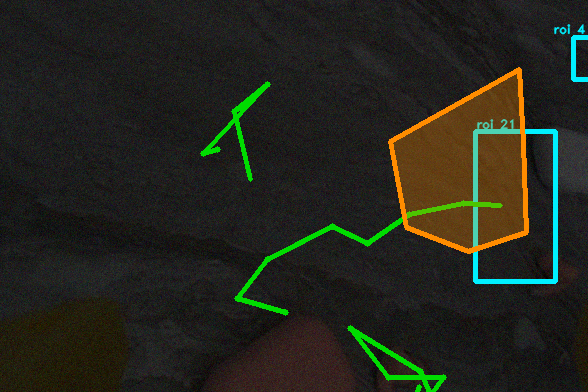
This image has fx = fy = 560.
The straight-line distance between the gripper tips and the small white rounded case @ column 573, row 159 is 0.30 m.
